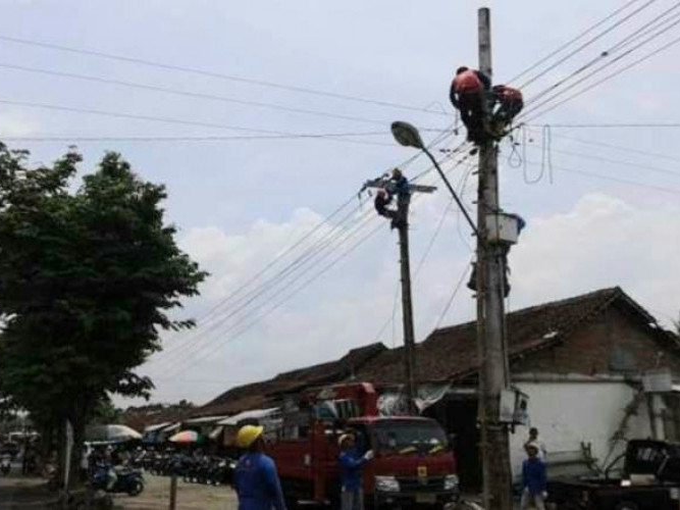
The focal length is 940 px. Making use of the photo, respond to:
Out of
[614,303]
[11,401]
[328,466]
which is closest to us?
[328,466]

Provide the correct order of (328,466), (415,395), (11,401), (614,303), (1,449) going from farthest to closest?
(1,449) → (11,401) → (614,303) → (415,395) → (328,466)

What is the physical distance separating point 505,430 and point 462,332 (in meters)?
18.0

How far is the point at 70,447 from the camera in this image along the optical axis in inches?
985

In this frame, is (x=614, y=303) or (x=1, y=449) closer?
(x=614, y=303)

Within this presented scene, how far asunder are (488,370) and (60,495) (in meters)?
14.1

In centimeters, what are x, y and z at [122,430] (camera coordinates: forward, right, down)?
(4167, -965, 782)

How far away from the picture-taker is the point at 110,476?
2746 cm

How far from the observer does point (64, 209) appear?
2218 cm

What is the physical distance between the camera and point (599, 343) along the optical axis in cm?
2772

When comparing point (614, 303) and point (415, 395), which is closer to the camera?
point (415, 395)

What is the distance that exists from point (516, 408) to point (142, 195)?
1209 cm

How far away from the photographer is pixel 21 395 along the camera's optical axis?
24.1 meters

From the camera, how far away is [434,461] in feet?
60.1

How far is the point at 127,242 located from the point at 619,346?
14864mm

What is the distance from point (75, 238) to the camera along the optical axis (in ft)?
72.8

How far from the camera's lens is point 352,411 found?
22031 millimetres

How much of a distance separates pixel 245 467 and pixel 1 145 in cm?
1593

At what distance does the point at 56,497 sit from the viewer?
26810mm

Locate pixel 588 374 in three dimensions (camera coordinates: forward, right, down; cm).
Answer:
(2722, 723, 348)

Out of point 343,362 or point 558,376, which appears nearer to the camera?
point 558,376

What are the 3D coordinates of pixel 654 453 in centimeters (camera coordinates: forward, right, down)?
(1982, 664, 420)

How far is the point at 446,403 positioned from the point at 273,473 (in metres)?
18.9
